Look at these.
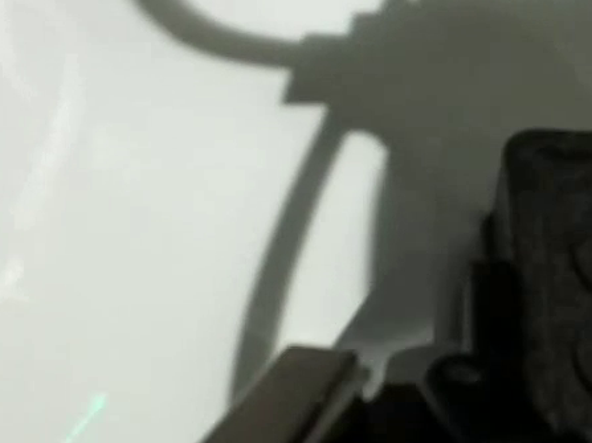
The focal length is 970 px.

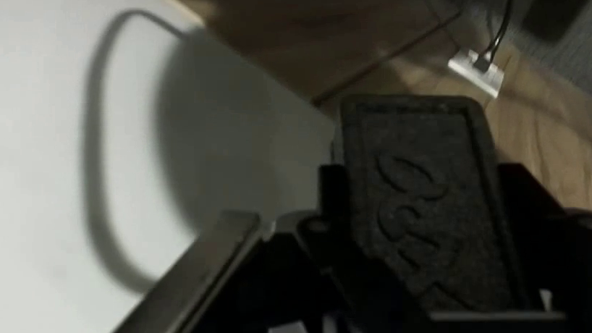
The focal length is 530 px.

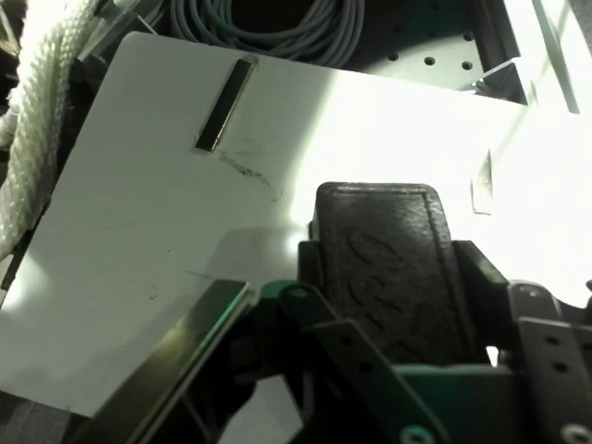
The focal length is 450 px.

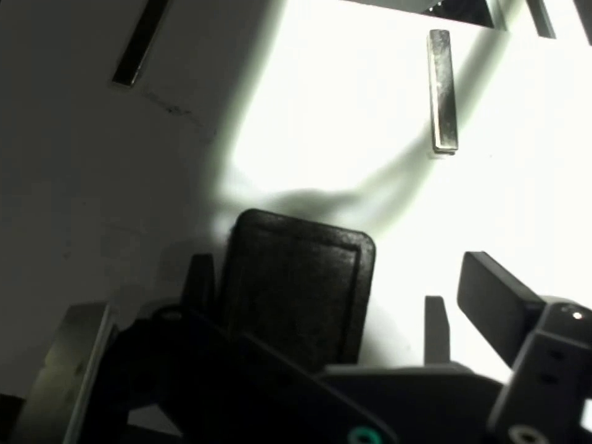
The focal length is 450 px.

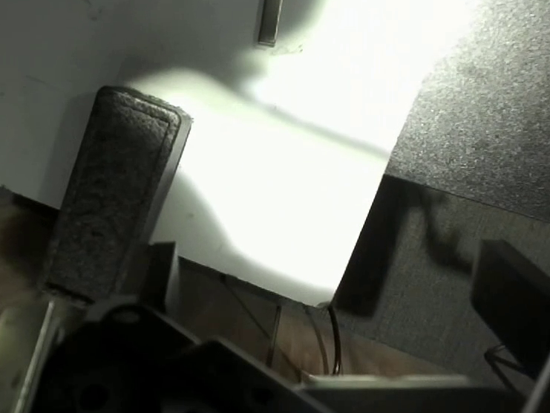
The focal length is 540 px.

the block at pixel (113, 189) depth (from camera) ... 0.297 metres
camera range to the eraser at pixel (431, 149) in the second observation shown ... 0.164 metres
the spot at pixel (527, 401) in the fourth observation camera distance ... 0.081 metres
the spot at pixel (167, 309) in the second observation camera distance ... 0.097 metres
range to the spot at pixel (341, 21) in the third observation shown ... 0.318 metres
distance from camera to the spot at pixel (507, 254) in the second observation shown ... 0.140 metres
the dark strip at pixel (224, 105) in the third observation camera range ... 0.254 metres
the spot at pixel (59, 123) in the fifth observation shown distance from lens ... 0.326 metres
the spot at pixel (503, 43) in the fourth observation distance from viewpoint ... 0.224 metres
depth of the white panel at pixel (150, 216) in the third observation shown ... 0.237 metres
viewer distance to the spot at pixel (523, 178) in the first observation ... 0.162 metres
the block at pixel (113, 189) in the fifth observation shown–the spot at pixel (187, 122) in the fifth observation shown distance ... 0.055 metres
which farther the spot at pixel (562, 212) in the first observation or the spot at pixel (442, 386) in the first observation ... the spot at pixel (562, 212) in the first observation
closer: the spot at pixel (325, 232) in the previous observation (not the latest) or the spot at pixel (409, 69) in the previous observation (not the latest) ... the spot at pixel (325, 232) in the previous observation (not the latest)
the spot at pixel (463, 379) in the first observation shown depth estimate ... 0.119 metres
